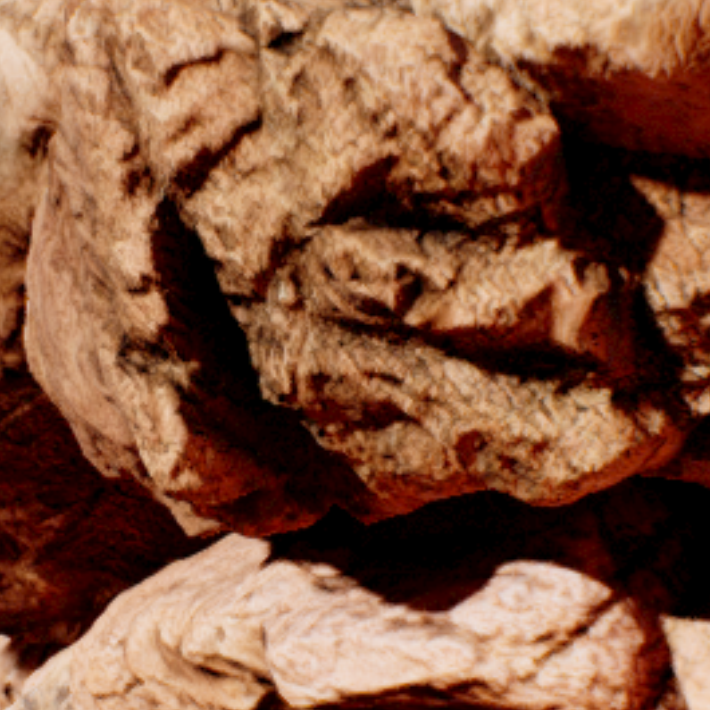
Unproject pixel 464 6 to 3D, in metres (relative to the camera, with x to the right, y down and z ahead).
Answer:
(0.92, -3.24, 8.69)

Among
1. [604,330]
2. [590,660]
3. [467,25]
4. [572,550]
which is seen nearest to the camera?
[467,25]

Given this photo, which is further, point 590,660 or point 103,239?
point 590,660

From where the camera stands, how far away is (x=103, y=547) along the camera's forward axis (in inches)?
941

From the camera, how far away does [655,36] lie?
25.0ft

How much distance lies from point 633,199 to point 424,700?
8.54m

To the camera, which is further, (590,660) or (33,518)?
(33,518)

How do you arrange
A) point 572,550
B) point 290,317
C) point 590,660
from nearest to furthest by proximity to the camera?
1. point 290,317
2. point 590,660
3. point 572,550

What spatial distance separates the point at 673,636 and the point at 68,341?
10693 millimetres

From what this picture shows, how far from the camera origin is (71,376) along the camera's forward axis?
48.1ft

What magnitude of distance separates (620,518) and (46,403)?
12984 mm

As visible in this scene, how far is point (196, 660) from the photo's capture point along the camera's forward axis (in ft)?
56.4

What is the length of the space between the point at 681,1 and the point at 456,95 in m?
1.81

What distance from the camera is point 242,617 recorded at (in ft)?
53.9

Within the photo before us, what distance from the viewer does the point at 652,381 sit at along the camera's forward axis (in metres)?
9.95

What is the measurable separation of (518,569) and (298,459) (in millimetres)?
3935

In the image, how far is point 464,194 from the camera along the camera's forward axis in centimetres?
877

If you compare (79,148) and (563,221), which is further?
(79,148)

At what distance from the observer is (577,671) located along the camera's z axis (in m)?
13.0

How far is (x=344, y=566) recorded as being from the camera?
636 inches

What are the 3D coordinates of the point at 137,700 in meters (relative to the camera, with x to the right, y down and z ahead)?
(-5.22, 8.33, 19.52)

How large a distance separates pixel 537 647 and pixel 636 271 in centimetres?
626

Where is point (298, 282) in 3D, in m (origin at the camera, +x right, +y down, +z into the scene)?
(-0.75, -0.84, 10.40)
